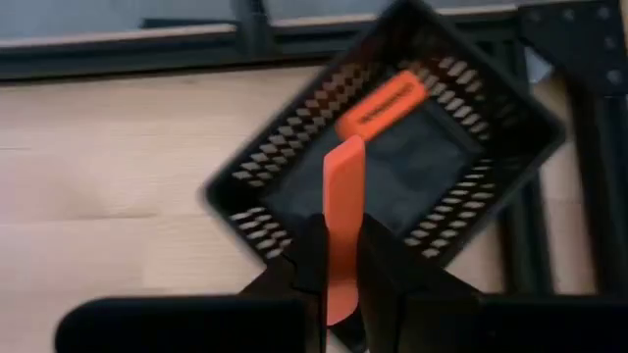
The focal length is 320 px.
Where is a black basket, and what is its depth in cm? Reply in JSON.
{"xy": [461, 152], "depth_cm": 20.3}
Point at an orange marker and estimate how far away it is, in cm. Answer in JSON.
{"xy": [389, 103], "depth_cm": 19.5}
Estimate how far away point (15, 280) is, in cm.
21.9
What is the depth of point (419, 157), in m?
0.205
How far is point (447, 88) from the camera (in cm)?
19.2
